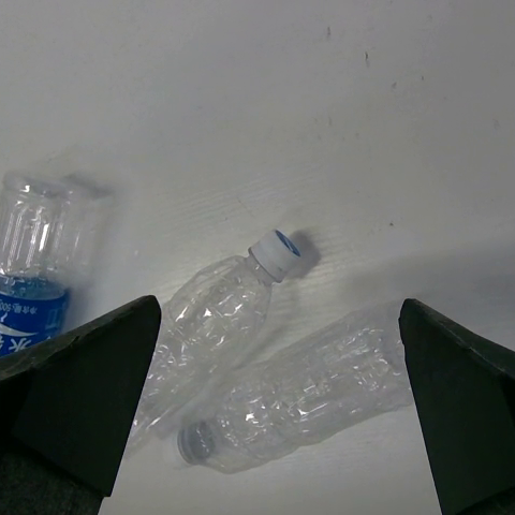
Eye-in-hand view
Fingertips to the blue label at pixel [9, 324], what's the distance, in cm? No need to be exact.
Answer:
27 cm
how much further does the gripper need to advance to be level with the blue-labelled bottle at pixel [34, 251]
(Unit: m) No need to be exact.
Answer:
0.14 m
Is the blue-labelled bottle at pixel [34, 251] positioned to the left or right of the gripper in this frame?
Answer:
left
